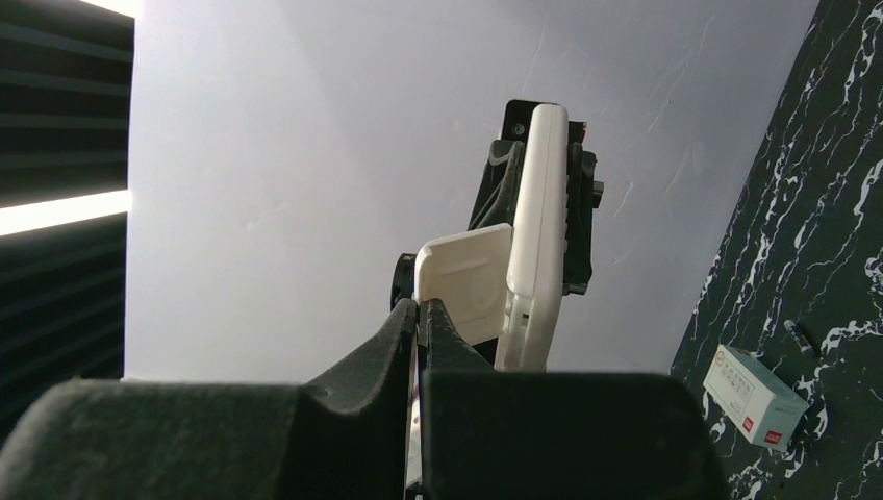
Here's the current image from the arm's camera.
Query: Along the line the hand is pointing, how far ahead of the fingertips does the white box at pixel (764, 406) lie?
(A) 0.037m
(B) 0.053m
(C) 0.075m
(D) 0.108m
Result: (C)
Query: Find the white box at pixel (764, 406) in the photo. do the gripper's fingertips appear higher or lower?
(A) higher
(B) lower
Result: (A)
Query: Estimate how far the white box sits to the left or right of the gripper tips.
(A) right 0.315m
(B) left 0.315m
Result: (A)
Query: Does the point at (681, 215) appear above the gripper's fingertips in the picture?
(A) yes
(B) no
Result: (A)
